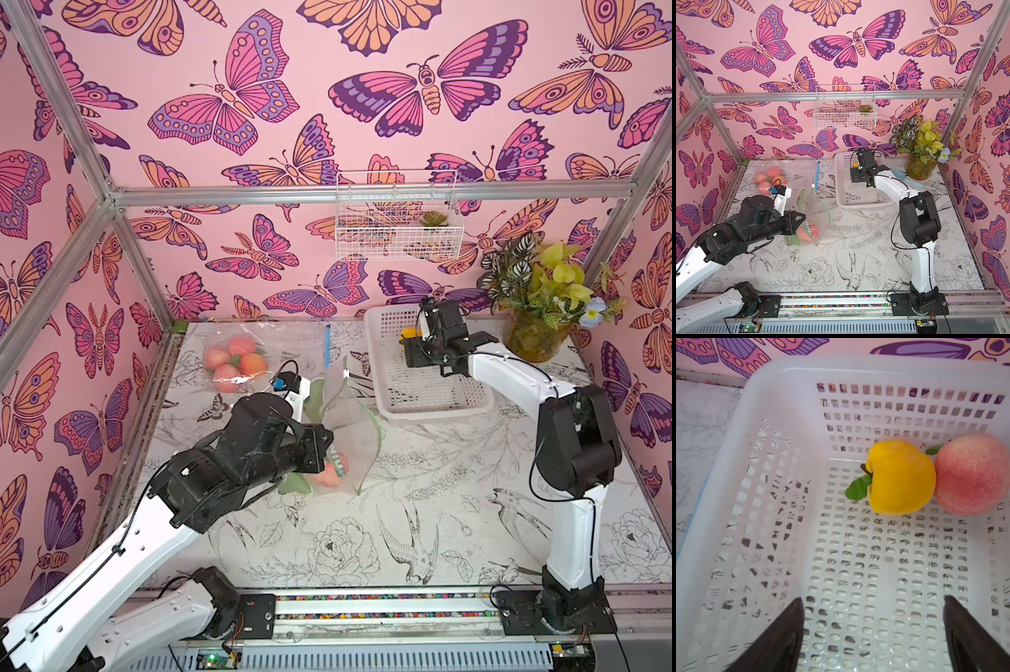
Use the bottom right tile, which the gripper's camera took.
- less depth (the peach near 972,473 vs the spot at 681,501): the peach near 972,473
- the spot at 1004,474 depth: 13.5 centimeters
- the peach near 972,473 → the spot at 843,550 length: 14.9 centimeters
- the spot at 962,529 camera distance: 19.9 centimeters
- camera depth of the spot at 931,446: 19.6 centimeters
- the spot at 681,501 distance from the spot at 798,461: 17.8 centimeters
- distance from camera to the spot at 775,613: 19.5 centimeters
